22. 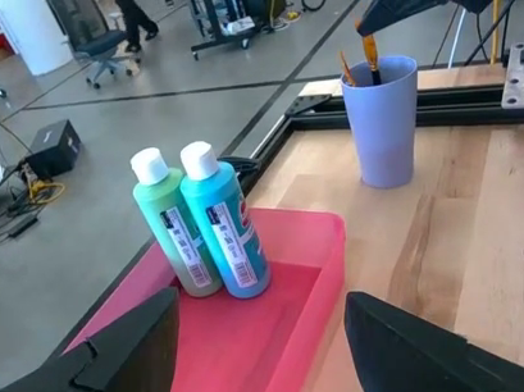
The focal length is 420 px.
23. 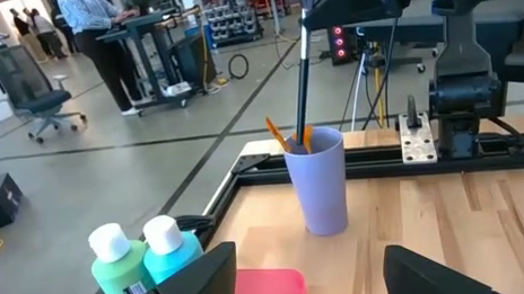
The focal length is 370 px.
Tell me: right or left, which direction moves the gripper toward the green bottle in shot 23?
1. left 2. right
1
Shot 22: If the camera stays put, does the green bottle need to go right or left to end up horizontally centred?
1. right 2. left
1
